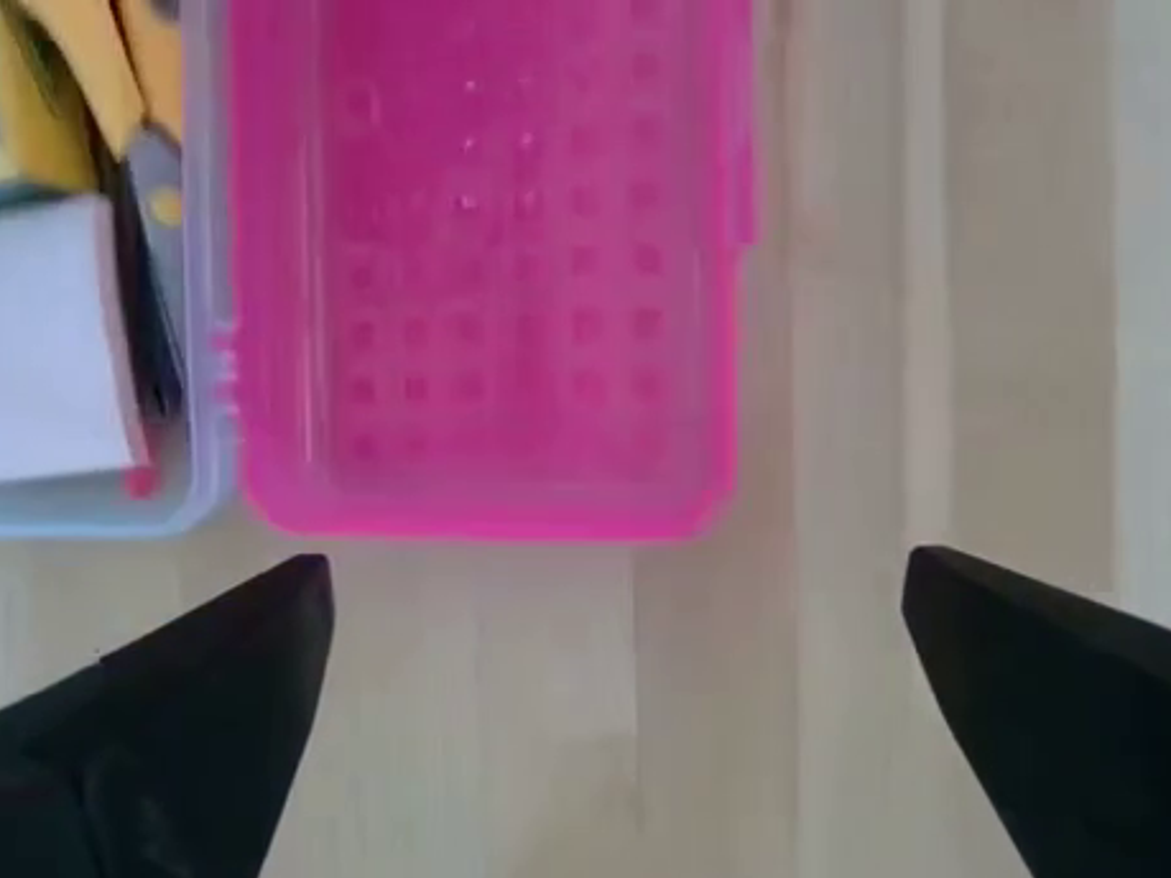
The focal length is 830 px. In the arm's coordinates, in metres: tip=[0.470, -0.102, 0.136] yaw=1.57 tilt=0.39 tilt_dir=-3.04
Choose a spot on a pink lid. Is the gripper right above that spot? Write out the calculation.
Pink lid: pixel (478, 284)
Where the gripper would land: (604, 546)
Error right in the picture ≈ -0.035 m
Error up in the picture ≈ 0.073 m
Picture right, in the arm's axes = (cos(yaw), sin(yaw)) = (cos(1.57), sin(1.57)) = (0.001, 1.000)
Picture up, in the arm's axes = (-sin(yaw), cos(yaw)) = (-1.000, 0.001)
Move = error right * picture right + error up * picture up = -0.035 * (0.001, 1.000) + 0.073 * (-1.000, 0.001) = (-0.073, -0.035) m
Target = tip + move = (0.470, -0.102) + (-0.073, -0.035) = (0.397, -0.137) m
Length of the move = sqrt((-0.073)^2 + (-0.035)^2) = 0.081 m
Lined up (within 0.02 m)? 0.081 >= 0.02, so no
